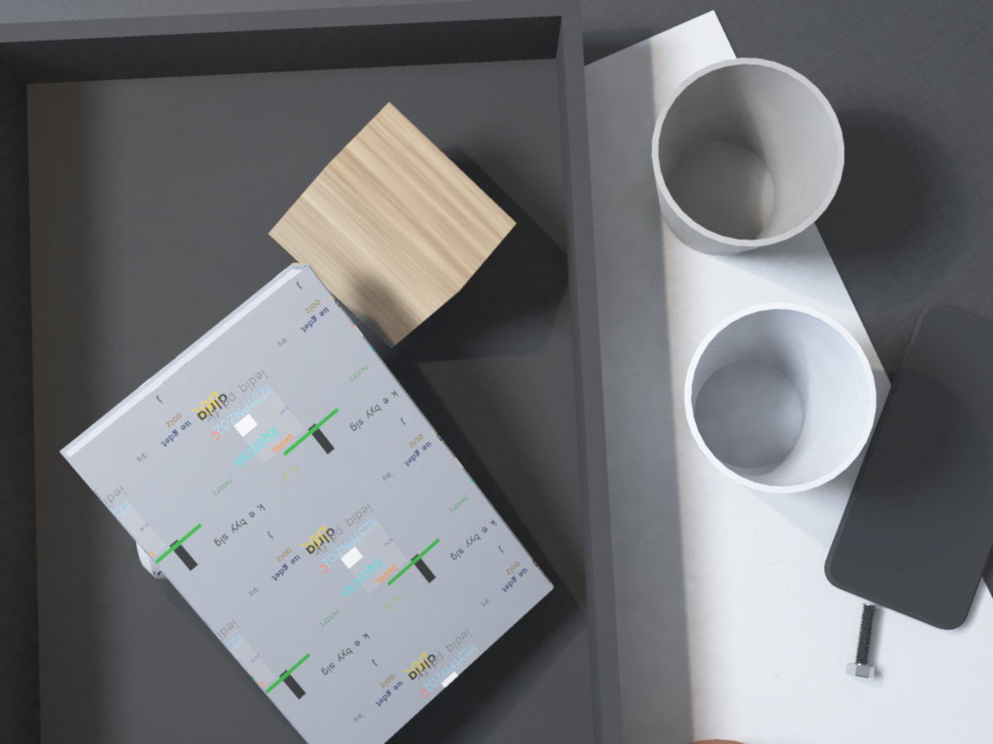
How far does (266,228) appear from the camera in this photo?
883mm

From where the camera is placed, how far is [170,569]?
75.1 centimetres

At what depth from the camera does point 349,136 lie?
34.98 inches

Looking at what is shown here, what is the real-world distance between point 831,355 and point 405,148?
22.7 centimetres

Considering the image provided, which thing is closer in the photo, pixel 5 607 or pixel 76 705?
pixel 5 607

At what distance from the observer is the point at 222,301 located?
0.879 meters

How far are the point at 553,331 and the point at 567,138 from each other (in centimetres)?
10.6

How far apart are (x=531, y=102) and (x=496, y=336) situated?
0.417ft

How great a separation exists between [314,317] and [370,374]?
38 millimetres

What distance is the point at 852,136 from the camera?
895 millimetres

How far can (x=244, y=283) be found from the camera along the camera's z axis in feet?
2.887

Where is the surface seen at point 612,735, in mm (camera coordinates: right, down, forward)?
(54, 170, 785)

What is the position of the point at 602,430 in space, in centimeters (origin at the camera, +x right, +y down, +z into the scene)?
(5.1, 2.8, 80.0)

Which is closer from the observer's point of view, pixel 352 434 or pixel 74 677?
pixel 352 434

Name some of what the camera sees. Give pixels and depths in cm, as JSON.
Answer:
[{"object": "block", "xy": [392, 226], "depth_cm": 78.2}]

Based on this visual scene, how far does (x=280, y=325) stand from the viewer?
76.2 centimetres

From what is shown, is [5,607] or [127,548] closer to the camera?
[5,607]

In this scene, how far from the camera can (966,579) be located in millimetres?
860
